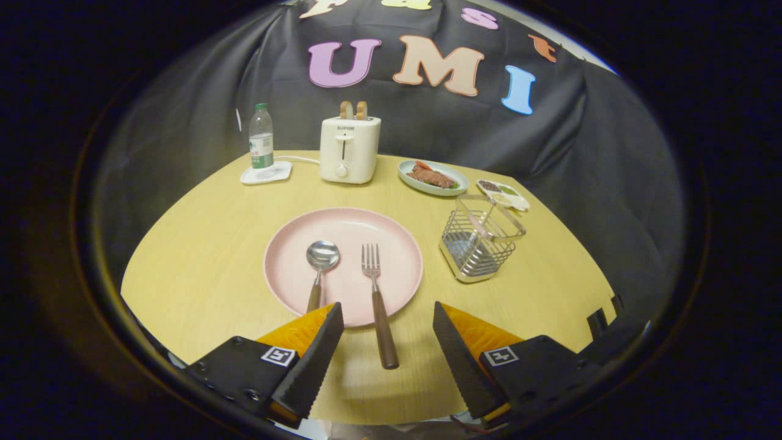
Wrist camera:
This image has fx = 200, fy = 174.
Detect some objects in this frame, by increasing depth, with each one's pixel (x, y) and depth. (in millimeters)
1. pink plate: [289, 275], 218 mm
2. green plastic bottle: [260, 127], 330 mm
3. white toaster: [349, 146], 380 mm
4. white coaster: [280, 170], 454 mm
5. cooked meat: [420, 173], 499 mm
6. light blue plate: [405, 167], 560 mm

